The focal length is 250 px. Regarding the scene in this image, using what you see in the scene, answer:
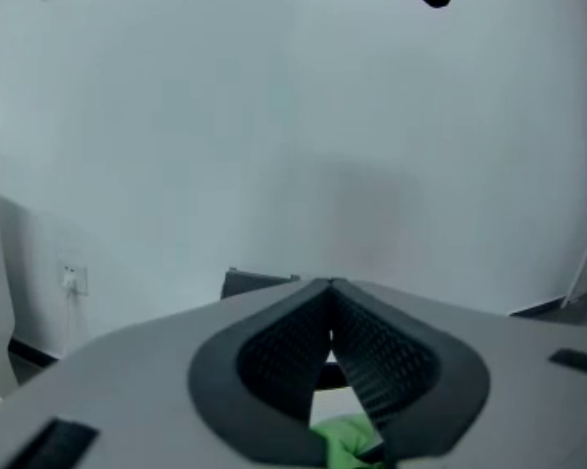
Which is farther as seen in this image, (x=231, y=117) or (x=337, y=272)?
(x=337, y=272)

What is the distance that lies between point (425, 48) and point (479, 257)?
0.699m

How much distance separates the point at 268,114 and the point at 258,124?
0.028 metres

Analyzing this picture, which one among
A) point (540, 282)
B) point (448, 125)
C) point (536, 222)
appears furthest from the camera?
point (540, 282)

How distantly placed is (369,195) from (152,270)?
0.531 meters

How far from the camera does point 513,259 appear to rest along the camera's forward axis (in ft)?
2.642

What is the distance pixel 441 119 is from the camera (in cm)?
50.9

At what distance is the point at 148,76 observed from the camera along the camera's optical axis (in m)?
0.384

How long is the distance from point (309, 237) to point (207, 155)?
0.932 feet

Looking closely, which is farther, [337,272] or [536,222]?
[536,222]

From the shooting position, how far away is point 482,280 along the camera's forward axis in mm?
793

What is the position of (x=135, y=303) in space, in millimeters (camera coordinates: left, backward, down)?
(383, -586, 185)

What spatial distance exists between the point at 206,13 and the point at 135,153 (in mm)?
312

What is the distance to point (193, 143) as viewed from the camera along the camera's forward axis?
452 mm

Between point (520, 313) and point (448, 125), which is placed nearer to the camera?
point (448, 125)

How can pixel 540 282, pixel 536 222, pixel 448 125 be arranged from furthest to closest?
pixel 540 282 > pixel 536 222 > pixel 448 125

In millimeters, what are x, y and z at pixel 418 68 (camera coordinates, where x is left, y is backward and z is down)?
(-295, -446, -379)

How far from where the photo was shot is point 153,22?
33.7cm

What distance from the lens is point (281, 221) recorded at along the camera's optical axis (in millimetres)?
549

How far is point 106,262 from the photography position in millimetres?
534

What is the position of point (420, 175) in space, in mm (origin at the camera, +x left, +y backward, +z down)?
(-318, -560, -137)

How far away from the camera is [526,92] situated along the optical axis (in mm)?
523

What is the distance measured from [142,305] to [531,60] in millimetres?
1406
